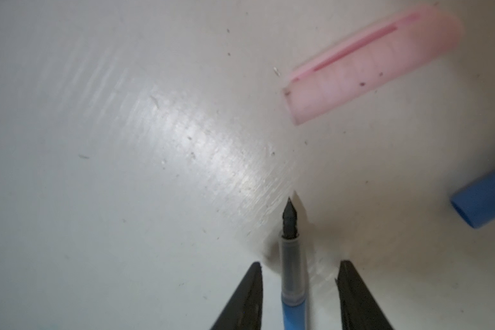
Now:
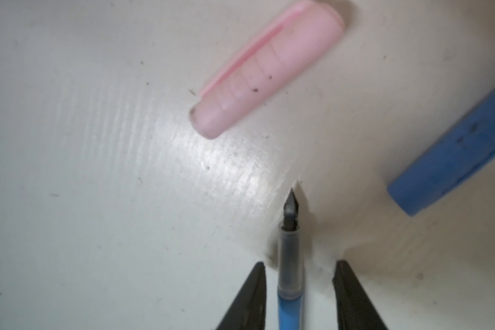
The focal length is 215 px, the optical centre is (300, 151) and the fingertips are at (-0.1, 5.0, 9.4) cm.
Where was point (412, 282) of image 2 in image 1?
[443, 290]
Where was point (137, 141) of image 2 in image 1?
[200, 113]
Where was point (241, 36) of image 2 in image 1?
[346, 26]
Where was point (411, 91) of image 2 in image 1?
[492, 112]
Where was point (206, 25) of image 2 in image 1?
[311, 6]
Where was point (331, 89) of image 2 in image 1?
[421, 96]
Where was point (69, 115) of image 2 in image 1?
[127, 71]
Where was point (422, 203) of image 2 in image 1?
[488, 216]
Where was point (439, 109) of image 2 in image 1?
out of view
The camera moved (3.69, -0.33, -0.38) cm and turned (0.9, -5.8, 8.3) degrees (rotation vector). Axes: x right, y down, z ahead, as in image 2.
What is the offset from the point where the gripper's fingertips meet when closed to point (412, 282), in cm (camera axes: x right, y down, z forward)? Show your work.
In image 1: (443, 290)
Lens distortion: small
Without the rotation = (443, 290) rotated by (-0.9, 5.8, -8.3) degrees = (500, 281)
Shift in x = 500 − 412 = 88 px
Pixels from centre = 500 − 300 = 200 px
Depth = (focal length × move right − pixels from centre × move ahead) / shift = (215 × 3.69 − 200 × (-0.38)) / 88 = (793.35 − (-76)) / 88 = 869.35 / 88 = 9.9 cm
Right of the camera ≈ 5.1 cm
Down from the camera ≈ 5.6 cm
From the fingertips = (right, down, depth) − fingertips = (5.1, 5.6, 9.9) − (-0.1, 5.0, 9.4) = (5.2, 0.6, 0.5) cm
Between the fingers? no
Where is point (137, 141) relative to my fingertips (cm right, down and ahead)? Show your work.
In image 1: (200, 113)
Lens distortion: small
Without the rotation = (200, 113) rotated by (-0.9, 5.8, -8.3) degrees = (222, 131)
Shift in x = 222 − 137 = 85 px
Pixels from centre = 222 − 300 = -78 px
Depth = (focal length × move right − pixels from centre × move ahead) / shift = (215 × 3.69 − (-78) × (-0.38)) / 85 = (793.35 − 29.64) / 85 = 763.71 / 85 = 9.0 cm
Right of the camera = (x − centre x) × depth / focal length = (137 − 300) × 9.0 / 215 = -6.8 cm
Down from the camera = (y − centre y) × depth / focal length = (141 − 151) × 9.0 / 215 = -0.4 cm
From the fingertips = (right, down, depth) − fingertips = (-6.8, -0.4, 9.0) − (-0.1, 5.0, 9.4) = (-6.7, -5.4, -0.4) cm
Between the fingers? no
